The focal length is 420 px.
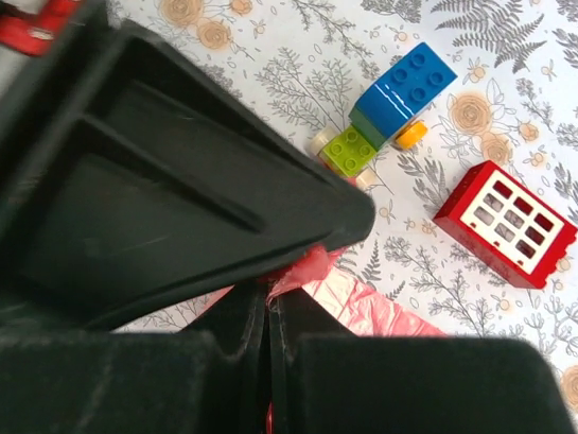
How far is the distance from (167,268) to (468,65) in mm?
396

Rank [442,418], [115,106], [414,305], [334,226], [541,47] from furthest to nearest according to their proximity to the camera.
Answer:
1. [541,47]
2. [414,305]
3. [334,226]
4. [115,106]
5. [442,418]

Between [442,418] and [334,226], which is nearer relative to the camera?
[442,418]

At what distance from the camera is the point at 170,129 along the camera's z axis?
0.101 m

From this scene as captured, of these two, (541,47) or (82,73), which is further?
(541,47)

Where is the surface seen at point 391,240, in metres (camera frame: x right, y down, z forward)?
(0.091, 0.021, 0.374)

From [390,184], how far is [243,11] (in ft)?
0.696

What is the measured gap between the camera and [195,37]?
37.8cm

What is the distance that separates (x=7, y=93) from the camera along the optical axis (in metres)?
0.069

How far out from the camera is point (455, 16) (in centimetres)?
40.5

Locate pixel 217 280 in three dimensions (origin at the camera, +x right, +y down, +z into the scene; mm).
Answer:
(-17, 15, 98)

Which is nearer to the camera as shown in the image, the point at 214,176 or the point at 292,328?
the point at 292,328

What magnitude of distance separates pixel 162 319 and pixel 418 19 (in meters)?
0.365

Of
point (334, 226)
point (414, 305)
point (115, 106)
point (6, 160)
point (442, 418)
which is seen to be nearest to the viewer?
point (442, 418)

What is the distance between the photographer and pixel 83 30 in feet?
0.254

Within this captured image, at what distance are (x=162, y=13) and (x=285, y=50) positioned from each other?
0.120m

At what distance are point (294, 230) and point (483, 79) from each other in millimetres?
369

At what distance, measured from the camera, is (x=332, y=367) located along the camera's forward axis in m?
0.033

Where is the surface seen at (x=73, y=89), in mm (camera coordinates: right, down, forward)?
(-44, -26, 82)

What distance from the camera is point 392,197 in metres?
0.379

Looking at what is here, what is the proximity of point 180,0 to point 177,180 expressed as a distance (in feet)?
1.158

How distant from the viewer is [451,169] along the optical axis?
0.387 m

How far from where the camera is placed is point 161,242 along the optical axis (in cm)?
9.7
